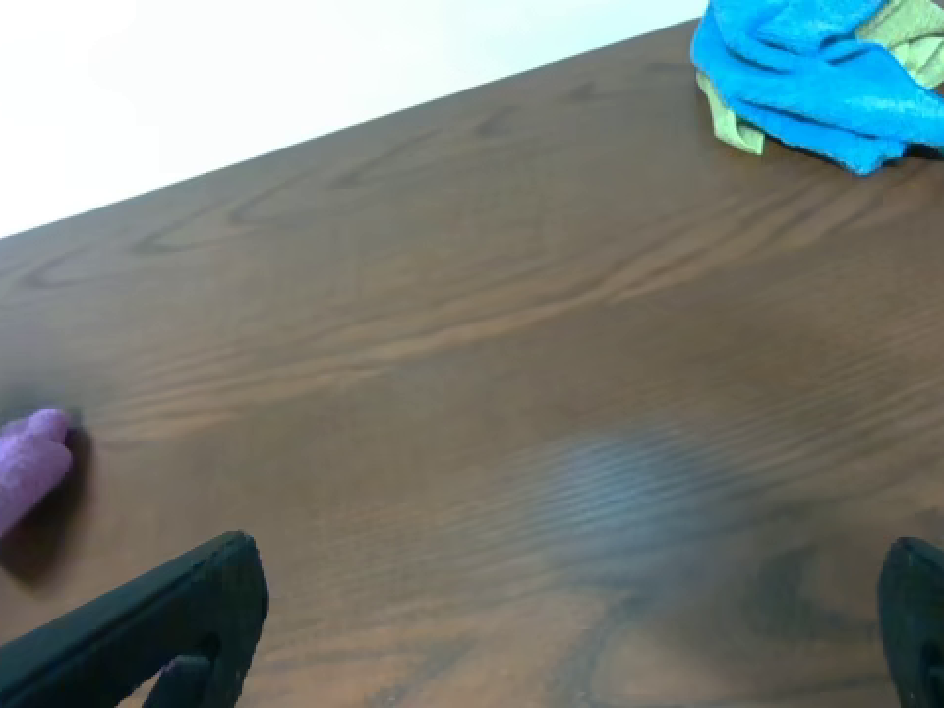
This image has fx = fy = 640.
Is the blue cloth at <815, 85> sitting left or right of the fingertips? right
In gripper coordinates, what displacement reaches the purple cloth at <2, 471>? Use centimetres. left: 33.1 cm / down: 14.7 cm / forward: 23.4 cm
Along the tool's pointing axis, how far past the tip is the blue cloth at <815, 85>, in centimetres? 39.3 cm
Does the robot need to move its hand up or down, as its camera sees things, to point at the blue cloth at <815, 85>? up
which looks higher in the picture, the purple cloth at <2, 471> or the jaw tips the purple cloth at <2, 471>
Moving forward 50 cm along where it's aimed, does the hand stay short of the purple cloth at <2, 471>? nope
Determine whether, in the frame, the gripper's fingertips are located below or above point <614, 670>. above
